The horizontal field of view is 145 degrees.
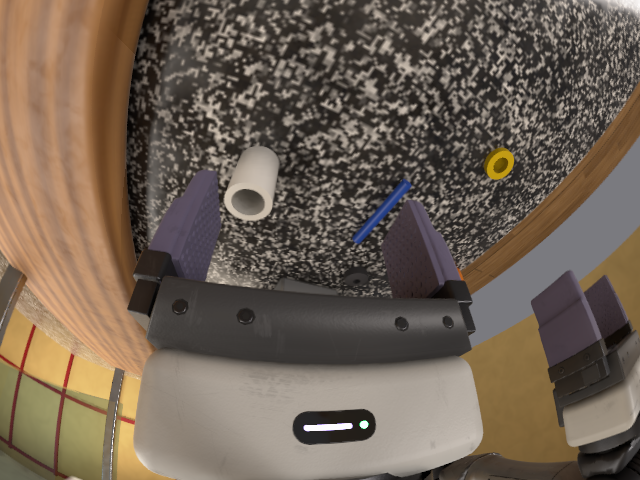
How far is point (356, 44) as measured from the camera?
154mm

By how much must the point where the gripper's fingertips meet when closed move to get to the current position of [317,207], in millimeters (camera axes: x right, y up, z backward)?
(3, 22, -152)

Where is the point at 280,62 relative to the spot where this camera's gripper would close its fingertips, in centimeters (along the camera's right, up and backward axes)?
(-2.6, 12.5, -3.4)

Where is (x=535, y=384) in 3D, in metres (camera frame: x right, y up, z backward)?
(4.000, -2.682, -2.935)

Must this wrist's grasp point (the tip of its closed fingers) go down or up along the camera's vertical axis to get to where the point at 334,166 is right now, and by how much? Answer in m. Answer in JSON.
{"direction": "up", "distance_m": 0.058}

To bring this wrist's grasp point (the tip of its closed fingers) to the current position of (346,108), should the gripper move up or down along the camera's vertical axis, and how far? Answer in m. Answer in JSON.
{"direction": "up", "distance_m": 0.098}

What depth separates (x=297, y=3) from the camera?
0.419 feet

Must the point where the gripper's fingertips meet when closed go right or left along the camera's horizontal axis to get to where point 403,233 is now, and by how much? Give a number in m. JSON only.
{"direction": "right", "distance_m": 0.048}

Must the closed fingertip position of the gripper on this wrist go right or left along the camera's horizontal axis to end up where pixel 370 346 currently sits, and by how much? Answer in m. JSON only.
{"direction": "right", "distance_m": 0.019}

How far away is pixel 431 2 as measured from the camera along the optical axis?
0.395ft

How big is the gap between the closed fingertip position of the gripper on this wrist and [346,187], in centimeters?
14.2

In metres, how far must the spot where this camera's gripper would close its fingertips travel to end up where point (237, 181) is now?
0.08

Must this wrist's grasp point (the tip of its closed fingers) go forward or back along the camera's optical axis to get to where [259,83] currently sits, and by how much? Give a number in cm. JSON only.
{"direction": "forward", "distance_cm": 4.6}

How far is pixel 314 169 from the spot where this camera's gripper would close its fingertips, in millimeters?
127

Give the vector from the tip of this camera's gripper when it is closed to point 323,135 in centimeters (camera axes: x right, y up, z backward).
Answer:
(0.9, 8.0, -8.6)

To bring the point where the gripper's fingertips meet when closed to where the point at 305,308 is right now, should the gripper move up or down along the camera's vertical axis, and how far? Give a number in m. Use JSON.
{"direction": "down", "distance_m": 0.033}

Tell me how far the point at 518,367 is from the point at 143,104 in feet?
19.02

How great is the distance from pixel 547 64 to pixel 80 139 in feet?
1.43

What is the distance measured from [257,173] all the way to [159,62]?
13.8cm

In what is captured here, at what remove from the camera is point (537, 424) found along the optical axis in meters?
2.48
